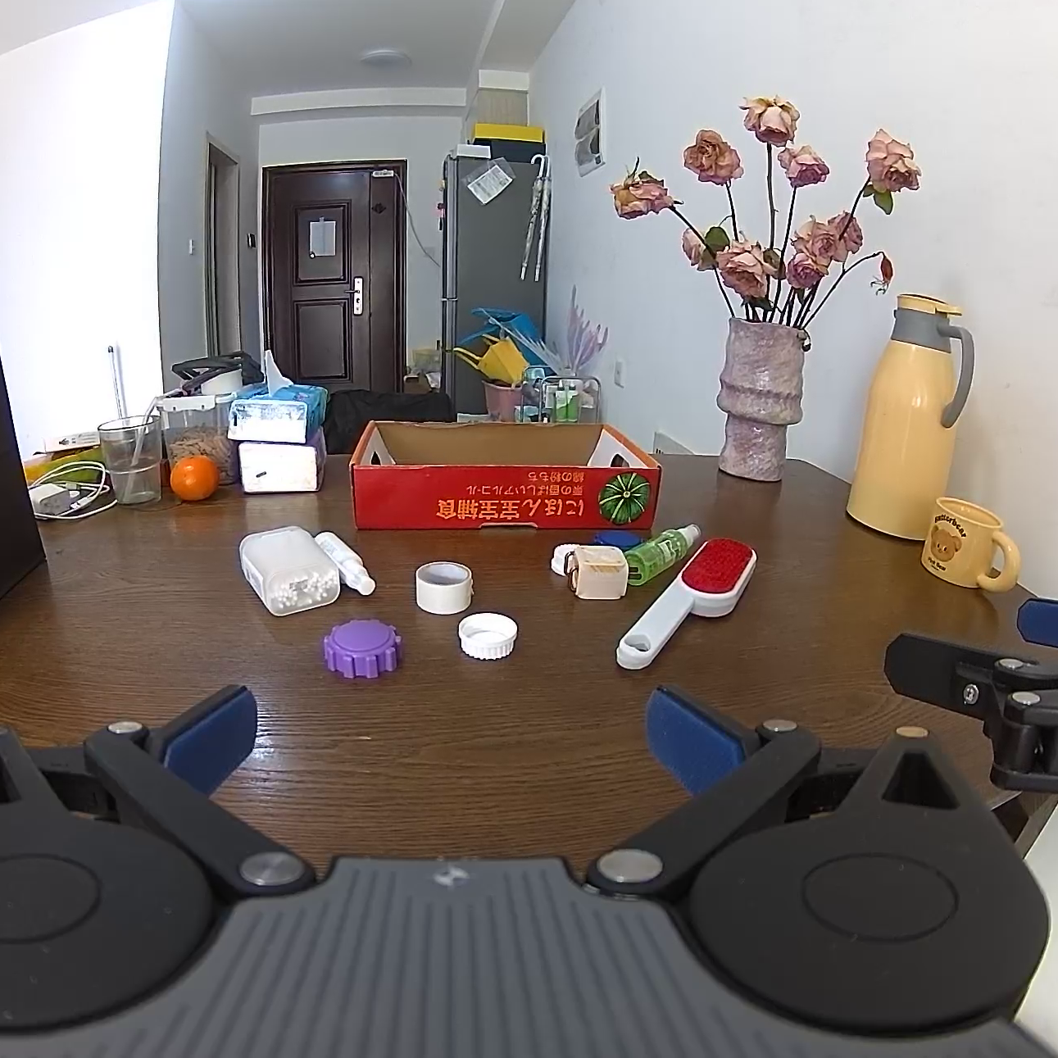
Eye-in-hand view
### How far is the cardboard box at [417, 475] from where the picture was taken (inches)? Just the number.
23.8

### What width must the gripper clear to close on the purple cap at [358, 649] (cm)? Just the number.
5.1

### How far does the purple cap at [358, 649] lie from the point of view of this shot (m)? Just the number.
0.396

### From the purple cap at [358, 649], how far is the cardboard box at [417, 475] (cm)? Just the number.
25.1

